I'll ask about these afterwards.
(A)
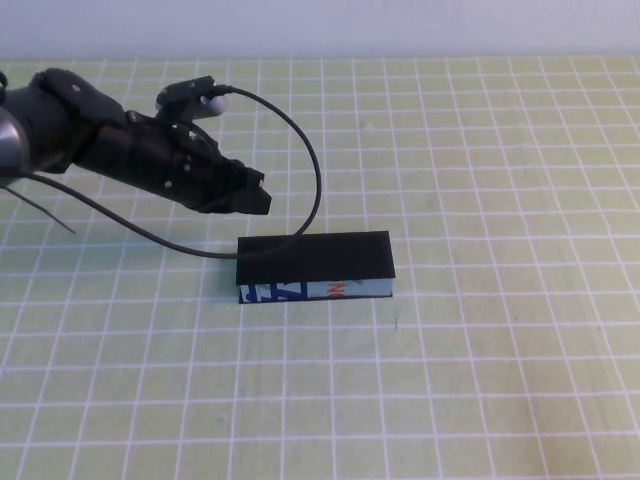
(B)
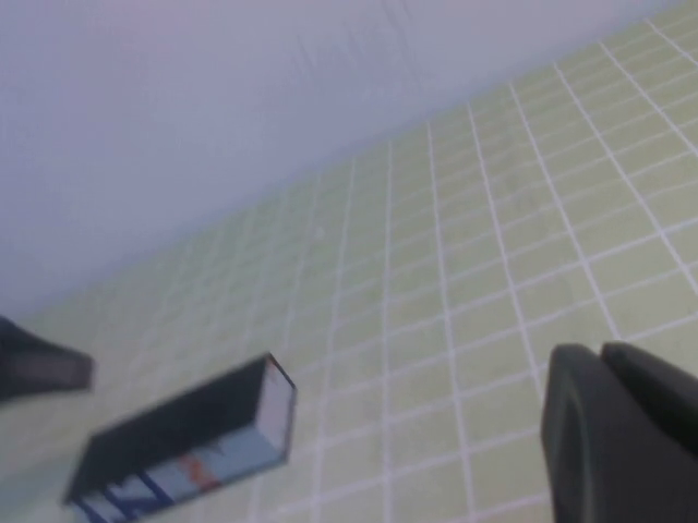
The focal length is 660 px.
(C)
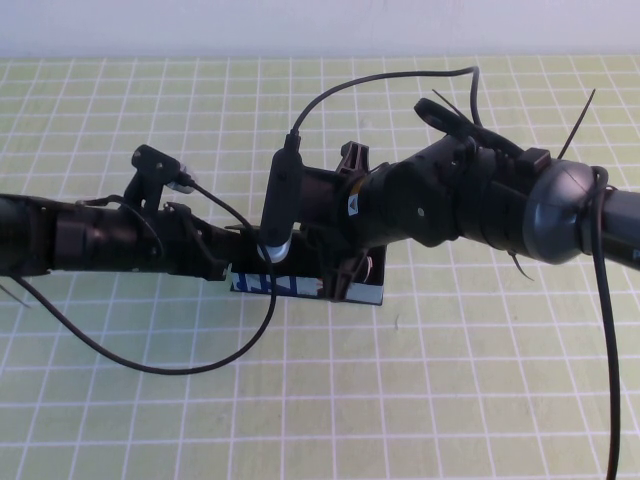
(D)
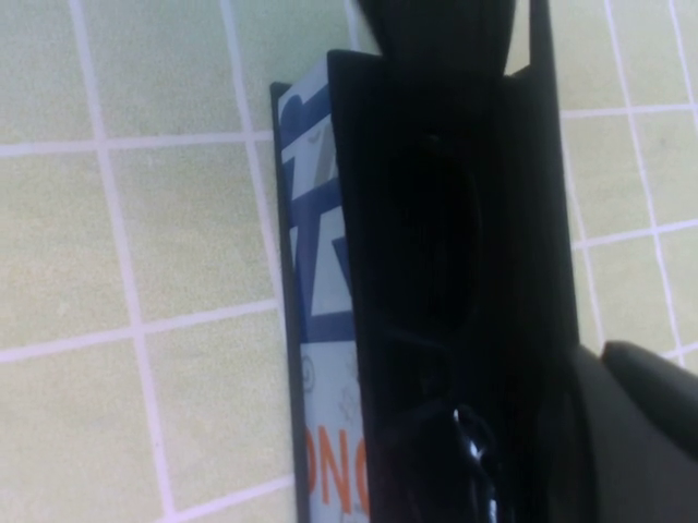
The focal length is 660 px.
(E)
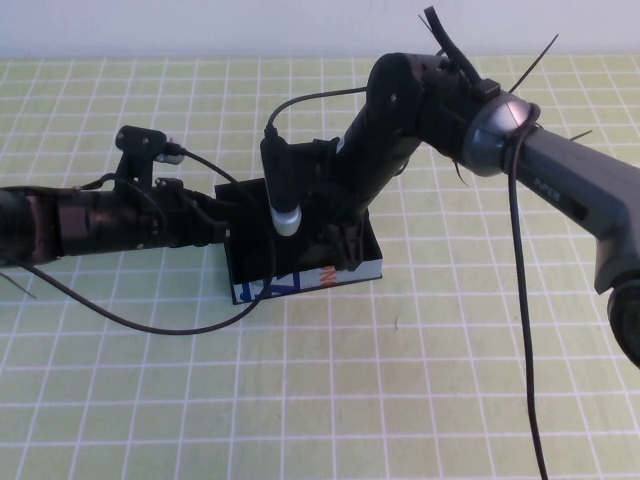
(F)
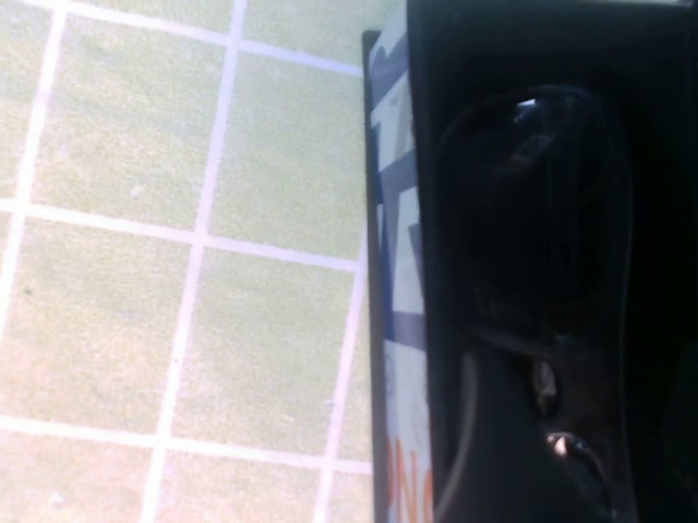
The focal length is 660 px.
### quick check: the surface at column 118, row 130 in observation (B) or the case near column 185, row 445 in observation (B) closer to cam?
the case near column 185, row 445 in observation (B)

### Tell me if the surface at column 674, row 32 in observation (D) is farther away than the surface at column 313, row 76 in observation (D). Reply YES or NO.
YES

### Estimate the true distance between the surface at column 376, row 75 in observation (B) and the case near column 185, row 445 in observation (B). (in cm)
44.4 centimetres

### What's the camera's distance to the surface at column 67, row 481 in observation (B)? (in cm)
54.6 centimetres

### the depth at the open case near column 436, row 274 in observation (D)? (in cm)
18.0 centimetres

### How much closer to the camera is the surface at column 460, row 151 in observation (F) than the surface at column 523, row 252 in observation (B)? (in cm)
30.3 centimetres

